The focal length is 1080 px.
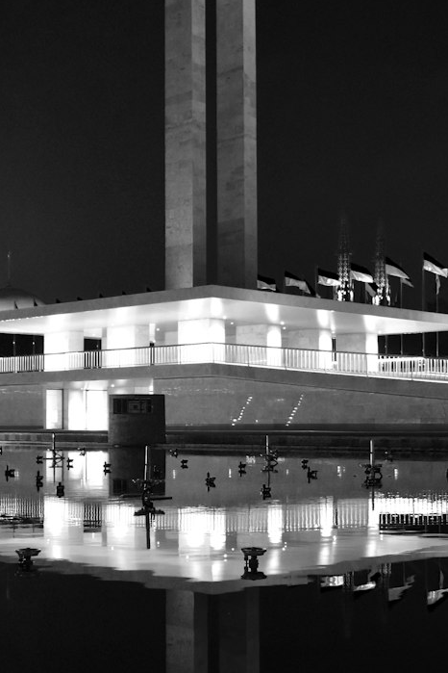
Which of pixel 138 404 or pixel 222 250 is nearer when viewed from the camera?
pixel 138 404

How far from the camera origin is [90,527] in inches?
535

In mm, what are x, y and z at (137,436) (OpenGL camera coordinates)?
(-1652, -1920, -20616)

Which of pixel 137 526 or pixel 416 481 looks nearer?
pixel 137 526

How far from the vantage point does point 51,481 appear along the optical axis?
21335 mm

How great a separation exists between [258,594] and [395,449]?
891 inches

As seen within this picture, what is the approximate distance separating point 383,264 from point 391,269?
15.0 ft

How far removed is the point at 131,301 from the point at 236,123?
896 centimetres

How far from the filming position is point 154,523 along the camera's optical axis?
13903 mm

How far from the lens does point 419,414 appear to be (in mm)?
38413

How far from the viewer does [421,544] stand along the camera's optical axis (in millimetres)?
11863

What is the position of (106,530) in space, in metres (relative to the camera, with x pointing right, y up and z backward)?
(-1.45, -2.39, -13.19)

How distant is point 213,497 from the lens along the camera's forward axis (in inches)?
698

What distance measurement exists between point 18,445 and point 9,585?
1099 inches

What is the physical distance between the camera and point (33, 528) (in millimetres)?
13627

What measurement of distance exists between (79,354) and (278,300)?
378 inches

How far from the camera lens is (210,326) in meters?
44.6

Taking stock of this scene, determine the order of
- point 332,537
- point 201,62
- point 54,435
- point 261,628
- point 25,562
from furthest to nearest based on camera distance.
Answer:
point 201,62, point 54,435, point 332,537, point 25,562, point 261,628

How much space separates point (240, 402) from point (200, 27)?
604 inches

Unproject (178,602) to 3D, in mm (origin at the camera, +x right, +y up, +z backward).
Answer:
(-356, -2071, -8346)

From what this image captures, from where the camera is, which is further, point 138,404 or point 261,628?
point 138,404

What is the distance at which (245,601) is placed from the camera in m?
8.36

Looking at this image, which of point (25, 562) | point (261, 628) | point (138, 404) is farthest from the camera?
point (138, 404)
